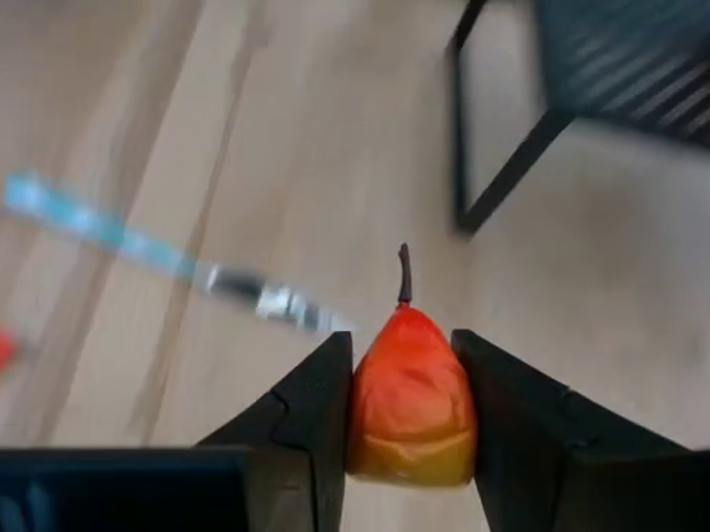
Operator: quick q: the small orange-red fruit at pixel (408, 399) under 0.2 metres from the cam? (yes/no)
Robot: yes
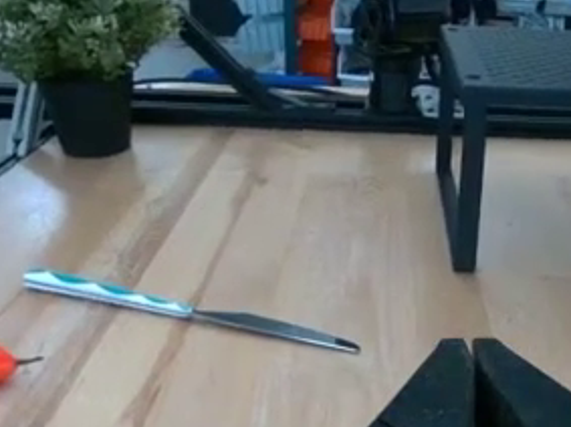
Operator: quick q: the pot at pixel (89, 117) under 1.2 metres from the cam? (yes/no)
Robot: yes
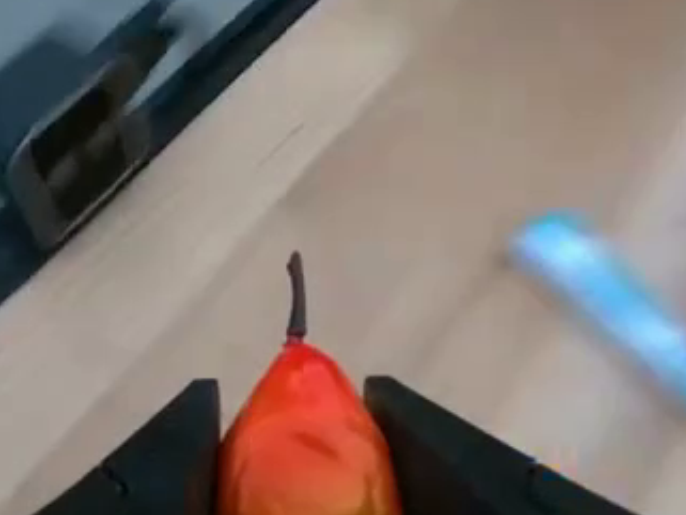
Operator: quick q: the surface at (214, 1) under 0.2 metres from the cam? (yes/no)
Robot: no
